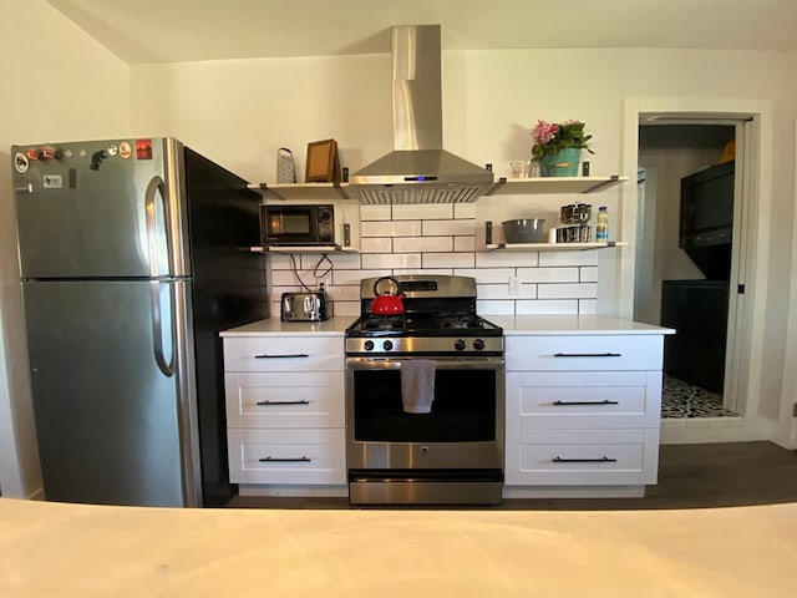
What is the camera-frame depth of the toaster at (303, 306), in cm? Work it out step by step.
Opposite edges: (280, 307), (331, 306)
True span across the view ≈ 31.2 cm
Apparent span = √((331 − 280)² + (307 − 306)²) = 51 px
Focal length ≈ 350 px
Depth = focal length × true span ÷ apparent span = 350 × 31.2 ÷ 51 = 214.1 cm
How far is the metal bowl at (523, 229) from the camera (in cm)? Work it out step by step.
Opposite edges: (502, 232), (543, 230)
True span across the view ≈ 24.3 cm
Apparent span = √((543 − 502)² + (232 − 230)²) = 41 px
Depth = focal length × true span ÷ apparent span = 350 × 24.3 ÷ 41 = 207.4 cm
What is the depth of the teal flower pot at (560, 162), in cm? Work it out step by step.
Opposite edges: (539, 162), (580, 161)
True span across the view ≈ 24.3 cm
Apparent span = √((580 − 539)² + (162 − 161)²) = 41 px
Depth = focal length × true span ÷ apparent span = 350 × 24.3 ÷ 41 = 207.4 cm
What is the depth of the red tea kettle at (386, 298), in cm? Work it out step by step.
Opposite edges: (387, 276), (387, 316)
True span across the view ≈ 23.1 cm
Apparent span = 316 − 276 = 40 px
Depth = focal length × true span ÷ apparent span = 350 × 23.1 ÷ 40 = 202.1 cm
